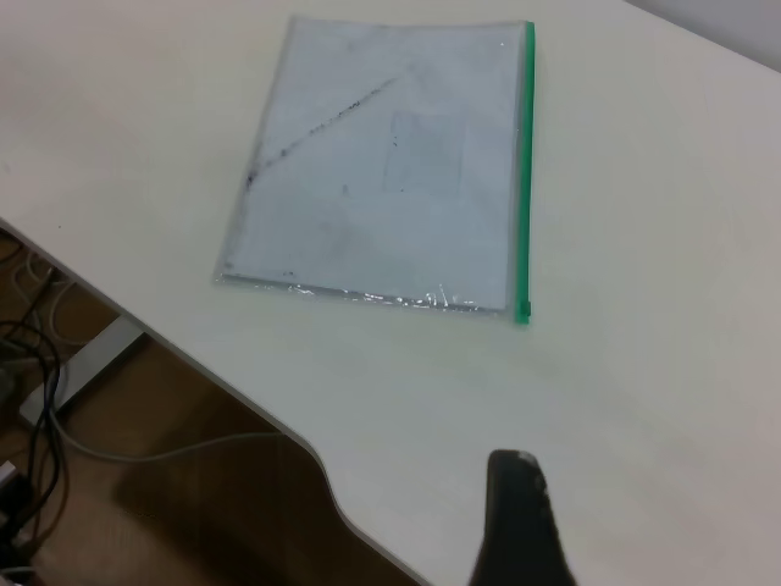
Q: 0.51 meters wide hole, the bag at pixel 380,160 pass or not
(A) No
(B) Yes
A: (B)
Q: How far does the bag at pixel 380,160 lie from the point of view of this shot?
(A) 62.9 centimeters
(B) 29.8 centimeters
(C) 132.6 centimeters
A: (A)
